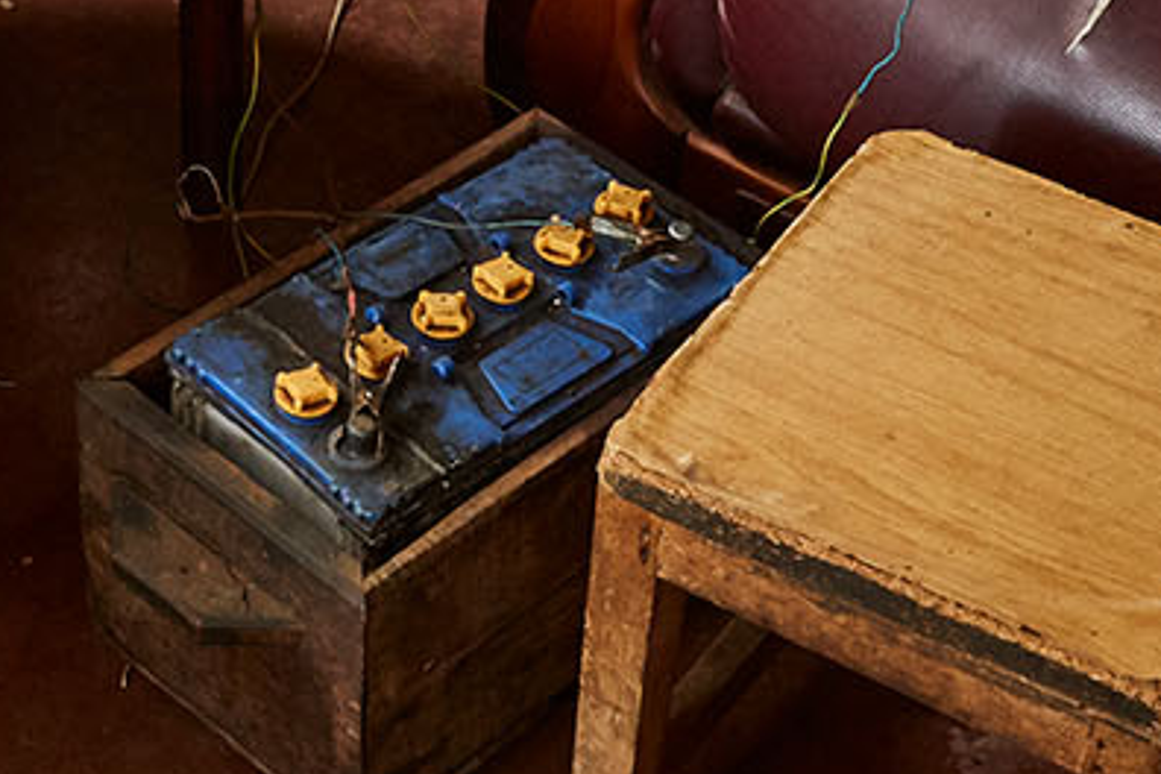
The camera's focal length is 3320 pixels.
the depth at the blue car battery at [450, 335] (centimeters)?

165.3cm

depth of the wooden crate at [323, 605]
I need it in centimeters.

159.7cm

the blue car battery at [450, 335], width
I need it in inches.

5.6in

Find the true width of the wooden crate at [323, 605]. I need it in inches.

10.3in

